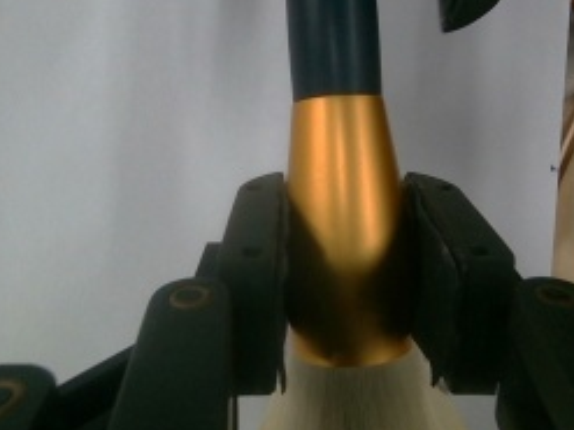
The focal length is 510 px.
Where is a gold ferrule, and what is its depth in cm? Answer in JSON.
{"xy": [347, 282], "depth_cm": 7.3}
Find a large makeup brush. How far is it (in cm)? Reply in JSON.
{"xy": [361, 410], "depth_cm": 7.2}
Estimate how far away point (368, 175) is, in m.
0.07
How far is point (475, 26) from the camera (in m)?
0.18
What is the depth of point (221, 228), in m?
0.15
